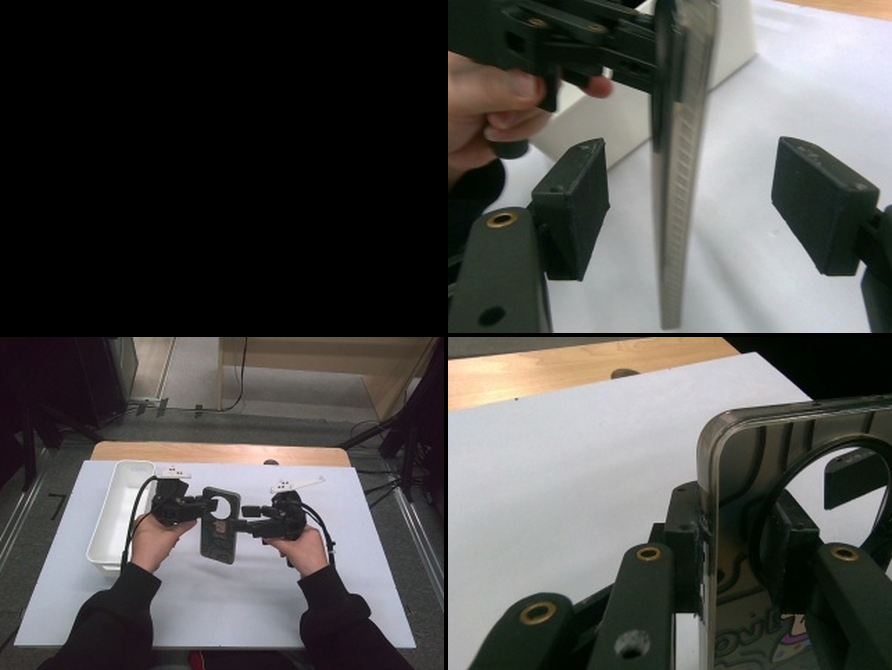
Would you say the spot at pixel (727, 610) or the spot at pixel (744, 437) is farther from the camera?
spot at pixel (727, 610)
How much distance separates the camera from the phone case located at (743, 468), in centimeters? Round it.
8
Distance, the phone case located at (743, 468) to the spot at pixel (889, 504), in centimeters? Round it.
6
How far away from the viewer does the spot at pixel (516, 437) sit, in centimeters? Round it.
29
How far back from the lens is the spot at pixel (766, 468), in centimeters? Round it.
8
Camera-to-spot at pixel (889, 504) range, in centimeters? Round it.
10
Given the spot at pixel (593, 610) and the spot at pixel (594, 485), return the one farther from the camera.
spot at pixel (594, 485)
